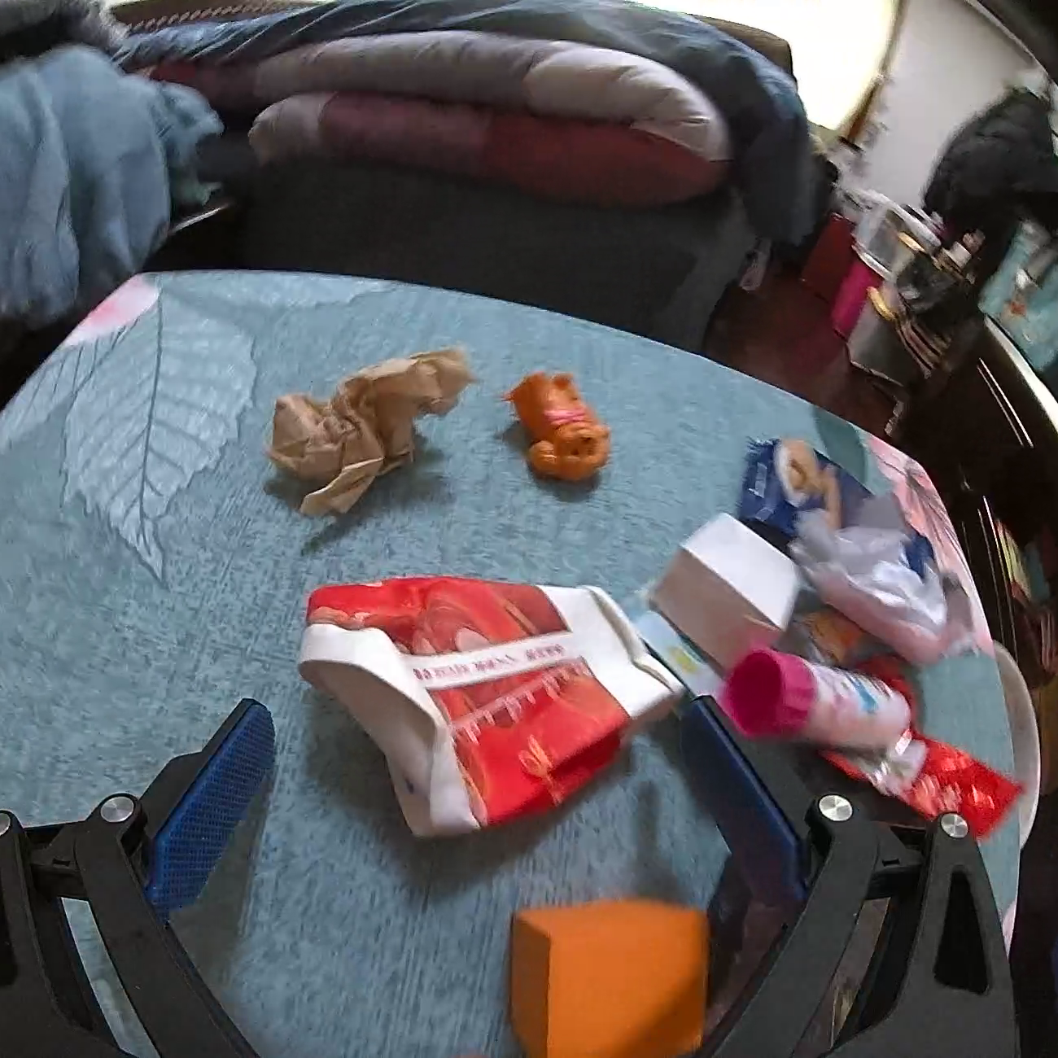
<question>Someone behind the camera is looking at the pink-capped tube. Which way should they turn their head to see the orange wrapper, left or right?
1) left
2) right</question>
<answer>1)</answer>
<question>When the orange wrapper is pulled away from the pink-capped tube, which side of the orange wrapper goes first, right or left?
1) left
2) right</question>
<answer>1)</answer>
<question>If this photo were flipped upside down, would the orange wrapper appear below the pink-capped tube?
1) no
2) yes</question>
<answer>2)</answer>
<question>If the camera's view of one object were obstructed by the other after lining them up, which would be getting obstructed, the pink-capped tube or the orange wrapper?
1) the orange wrapper
2) the pink-capped tube</question>
<answer>1)</answer>
